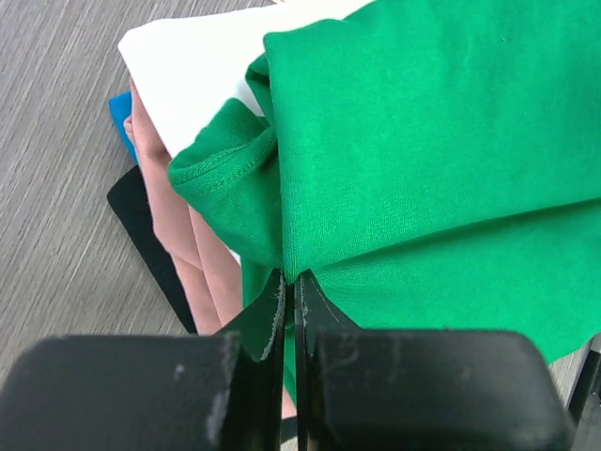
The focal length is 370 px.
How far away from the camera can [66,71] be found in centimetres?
22.3

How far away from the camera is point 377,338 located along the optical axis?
34 millimetres

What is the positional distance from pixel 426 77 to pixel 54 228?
0.222 meters

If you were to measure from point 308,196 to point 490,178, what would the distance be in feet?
0.283

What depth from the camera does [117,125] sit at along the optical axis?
8.73 inches

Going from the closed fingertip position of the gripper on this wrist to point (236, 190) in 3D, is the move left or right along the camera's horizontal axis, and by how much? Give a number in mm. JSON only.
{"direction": "left", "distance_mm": 21}

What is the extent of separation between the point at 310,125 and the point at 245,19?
0.087 m

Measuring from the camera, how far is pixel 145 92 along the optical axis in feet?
0.547

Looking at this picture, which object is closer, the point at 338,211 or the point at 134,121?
the point at 338,211

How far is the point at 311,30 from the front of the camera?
0.447ft

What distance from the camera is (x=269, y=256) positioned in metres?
0.136

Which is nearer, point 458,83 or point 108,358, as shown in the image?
point 108,358

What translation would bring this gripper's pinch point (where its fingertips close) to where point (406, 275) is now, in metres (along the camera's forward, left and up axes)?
(0.012, -0.049, -0.003)

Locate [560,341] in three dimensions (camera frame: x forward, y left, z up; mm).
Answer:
(182, -129, -57)

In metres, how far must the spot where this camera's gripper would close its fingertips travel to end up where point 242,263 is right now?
0.021

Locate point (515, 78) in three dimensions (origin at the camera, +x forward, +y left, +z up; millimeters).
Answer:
(163, -96, 67)

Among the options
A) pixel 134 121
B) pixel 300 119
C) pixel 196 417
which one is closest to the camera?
pixel 196 417

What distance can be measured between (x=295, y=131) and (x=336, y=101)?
0.022m

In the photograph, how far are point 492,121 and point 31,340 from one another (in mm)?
277

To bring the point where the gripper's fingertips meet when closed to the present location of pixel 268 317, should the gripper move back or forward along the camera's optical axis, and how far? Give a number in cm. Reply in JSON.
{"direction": "back", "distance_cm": 5.8}

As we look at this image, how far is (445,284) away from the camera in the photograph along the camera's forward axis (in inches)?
6.61

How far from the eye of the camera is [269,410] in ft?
0.190

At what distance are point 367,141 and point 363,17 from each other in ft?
0.167

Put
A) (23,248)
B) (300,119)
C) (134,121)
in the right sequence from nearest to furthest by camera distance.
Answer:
(300,119)
(134,121)
(23,248)

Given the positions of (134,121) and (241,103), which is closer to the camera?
(241,103)

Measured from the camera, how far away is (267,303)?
0.102 meters

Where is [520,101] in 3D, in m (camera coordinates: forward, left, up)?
(0.164, -0.098, 0.056)
